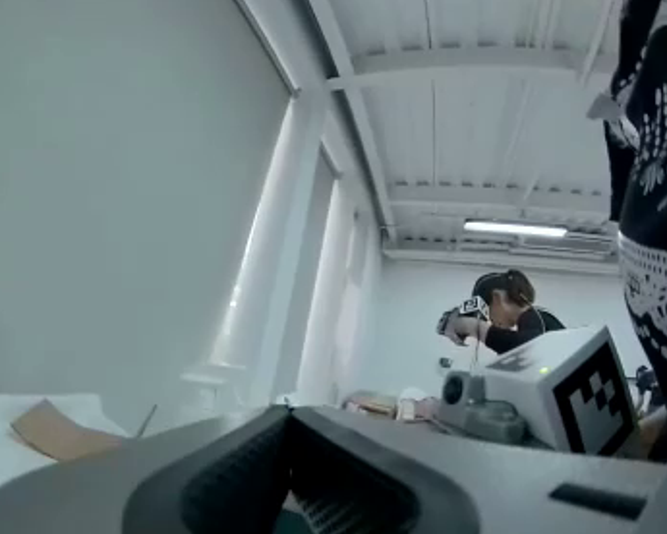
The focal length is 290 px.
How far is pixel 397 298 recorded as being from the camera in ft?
12.22

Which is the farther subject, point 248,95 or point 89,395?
point 248,95

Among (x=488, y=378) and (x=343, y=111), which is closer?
(x=488, y=378)

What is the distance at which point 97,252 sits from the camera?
639 millimetres

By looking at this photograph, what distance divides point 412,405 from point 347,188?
6.611 feet

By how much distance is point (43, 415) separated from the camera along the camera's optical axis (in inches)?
13.79

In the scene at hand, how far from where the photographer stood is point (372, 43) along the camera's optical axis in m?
1.55

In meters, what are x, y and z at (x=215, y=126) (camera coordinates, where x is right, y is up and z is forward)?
(-0.468, 0.578, 1.044)

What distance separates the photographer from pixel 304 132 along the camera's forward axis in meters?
1.52

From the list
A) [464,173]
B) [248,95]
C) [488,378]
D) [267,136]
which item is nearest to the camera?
[488,378]

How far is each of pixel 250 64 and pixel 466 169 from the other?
2130 mm

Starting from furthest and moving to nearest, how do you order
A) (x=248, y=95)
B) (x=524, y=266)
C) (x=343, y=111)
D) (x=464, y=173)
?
(x=524, y=266) → (x=464, y=173) → (x=343, y=111) → (x=248, y=95)

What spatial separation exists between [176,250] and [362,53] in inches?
65.99

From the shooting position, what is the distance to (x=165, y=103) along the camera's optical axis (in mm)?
788

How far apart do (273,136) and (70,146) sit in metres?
1.09

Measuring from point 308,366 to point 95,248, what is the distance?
69.74 inches

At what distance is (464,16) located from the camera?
126.6 cm

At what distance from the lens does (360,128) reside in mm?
2064

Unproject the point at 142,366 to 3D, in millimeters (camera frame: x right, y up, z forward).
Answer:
(-630, -342, 812)

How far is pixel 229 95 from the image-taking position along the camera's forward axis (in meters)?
1.09

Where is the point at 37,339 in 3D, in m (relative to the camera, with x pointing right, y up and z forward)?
(-0.715, -0.186, 0.481)

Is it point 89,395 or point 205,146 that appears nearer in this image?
point 89,395

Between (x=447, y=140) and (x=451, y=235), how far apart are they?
1.56 meters
